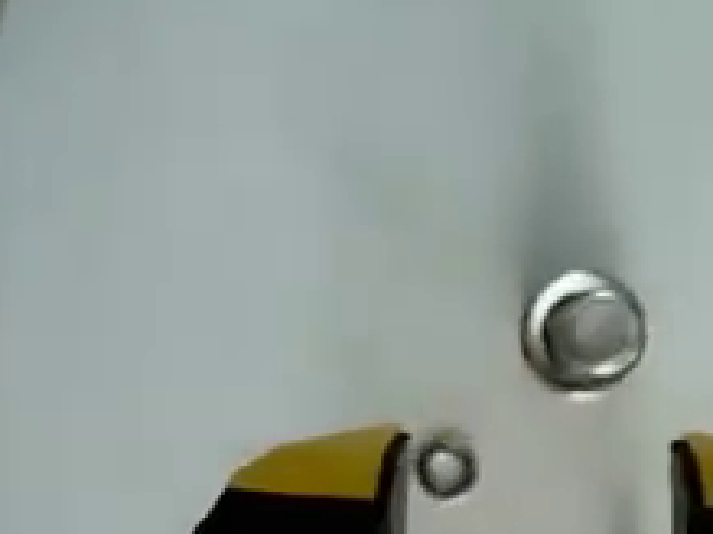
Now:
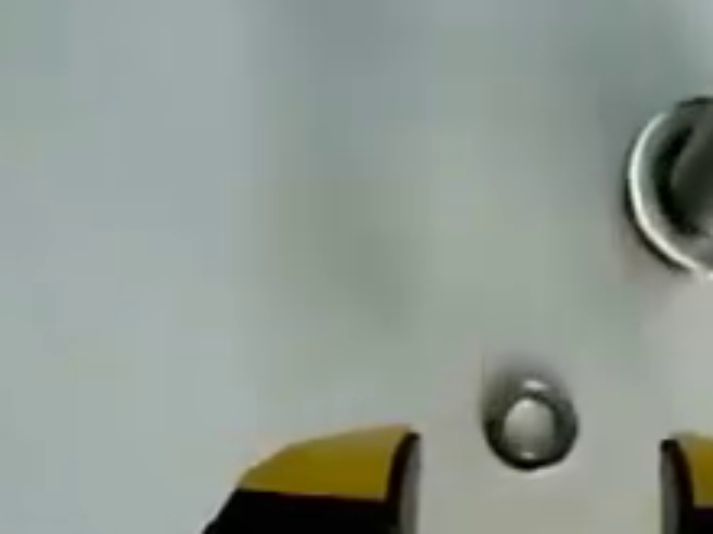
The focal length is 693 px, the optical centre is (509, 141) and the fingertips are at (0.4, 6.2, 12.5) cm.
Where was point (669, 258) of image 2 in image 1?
[547, 373]
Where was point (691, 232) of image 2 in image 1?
[564, 364]
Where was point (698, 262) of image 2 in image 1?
[566, 380]
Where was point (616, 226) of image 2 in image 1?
[522, 336]
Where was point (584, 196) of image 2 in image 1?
[506, 304]
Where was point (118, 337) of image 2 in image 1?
[161, 367]
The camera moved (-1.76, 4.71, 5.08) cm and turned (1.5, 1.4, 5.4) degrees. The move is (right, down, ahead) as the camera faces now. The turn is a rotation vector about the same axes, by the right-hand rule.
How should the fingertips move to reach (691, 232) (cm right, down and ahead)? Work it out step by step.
In image 1: (564, 364)
Lens distortion: small
Without the rotation = (564, 364) rotated by (-1.5, -1.4, -5.4) degrees = (569, 378)
Parallax in y = 378 - 232 = 146 px
Pixels from centre = 378 - 141 = 237 px
Depth = (focal length · move down - pixels from centre · move ahead) / parallax = (693 · 4.71 - 237 · 5.08) / 146 = (3264.03 - 1203.96) / 146 = 2060.07 / 146 = 14.1 cm
Right of the camera = (x - centre x) · depth / focal length = (691 - 509) · 14.1 / 693 = 3.7 cm
Down from the camera = (y - centre y) · depth / focal length = (232 - 141) · 14.1 / 693 = 1.9 cm
Offset = (right, down, depth) - fingertips = (3.7, 1.9, 14.1) - (0.4, 6.2, 12.5) = (3.3, -4.3, 1.6) cm
Between the fingers? no
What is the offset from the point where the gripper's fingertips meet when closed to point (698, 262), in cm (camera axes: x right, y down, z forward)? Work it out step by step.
In image 1: (566, 380)
Lens distortion: too large to triangulate
Estimated depth ≈ 13.1 cm
Right of the camera ≈ 3.7 cm
Down from the camera ≈ 2.4 cm
Offset = (right, down, depth) - fingertips = (3.7, 2.4, 13.1) - (0.4, 6.2, 12.5) = (3.3, -3.8, 0.6) cm
Between the fingers? no
